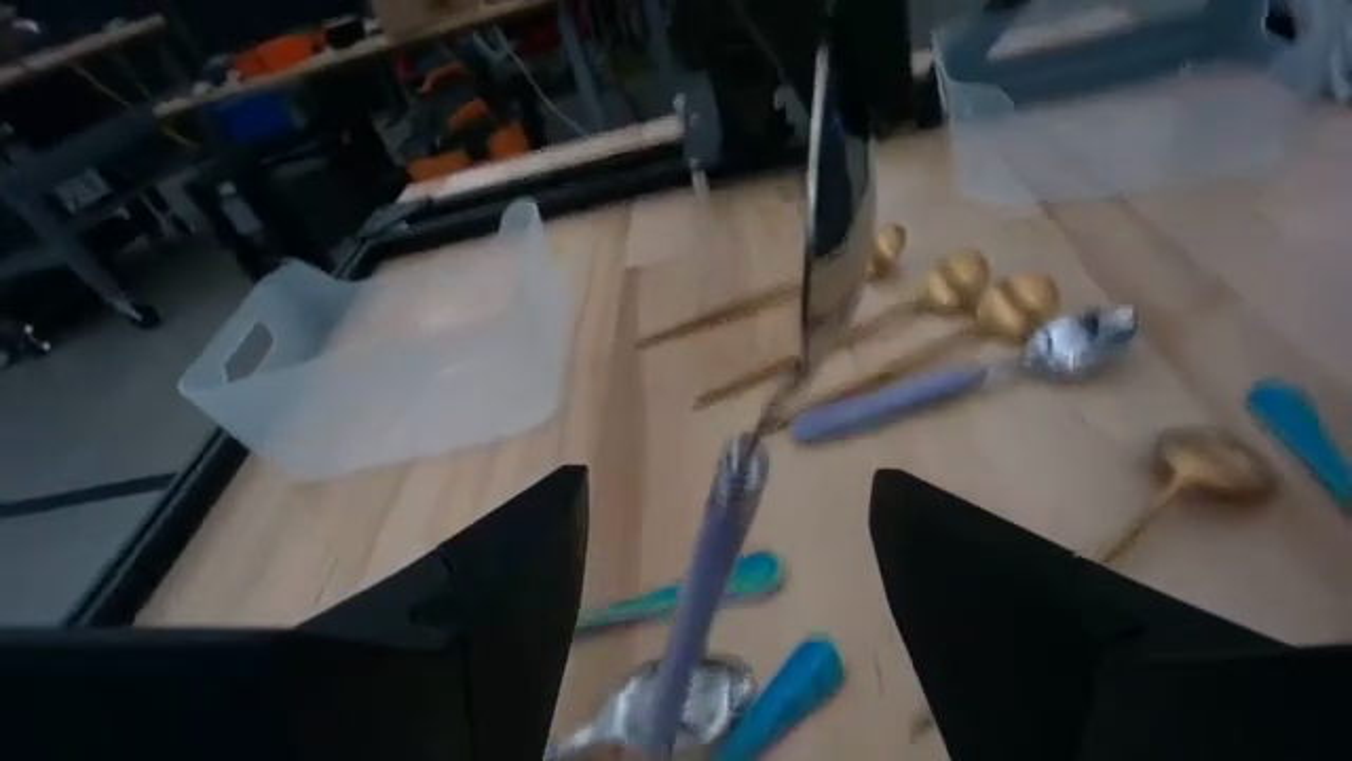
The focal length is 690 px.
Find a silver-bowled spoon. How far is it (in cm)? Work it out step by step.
Location: (1078, 345)
Endpoints: (802, 413), (1134, 332)
Apparent span = sqrt((1134 - 802)^2 + (413 - 332)^2) = 342 px
True span: about 15.4 cm
Distance = focal length * true span / apparent span = 690 * 15.4 / 342 = 31.1 cm
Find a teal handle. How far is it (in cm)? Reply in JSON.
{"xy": [757, 571], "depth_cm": 27.8}
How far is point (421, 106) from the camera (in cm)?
252.1
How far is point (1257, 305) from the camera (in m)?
0.322
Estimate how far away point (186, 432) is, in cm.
226.9
